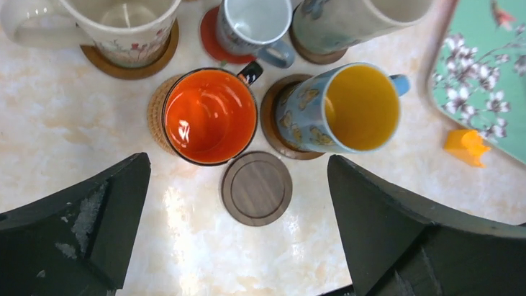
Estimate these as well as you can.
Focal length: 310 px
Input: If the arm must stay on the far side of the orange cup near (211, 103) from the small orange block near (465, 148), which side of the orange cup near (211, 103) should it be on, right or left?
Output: Left
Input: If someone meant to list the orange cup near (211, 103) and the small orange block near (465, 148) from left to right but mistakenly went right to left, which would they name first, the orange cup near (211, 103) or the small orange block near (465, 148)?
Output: The small orange block
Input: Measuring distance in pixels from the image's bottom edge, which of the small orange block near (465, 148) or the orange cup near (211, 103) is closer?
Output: The small orange block
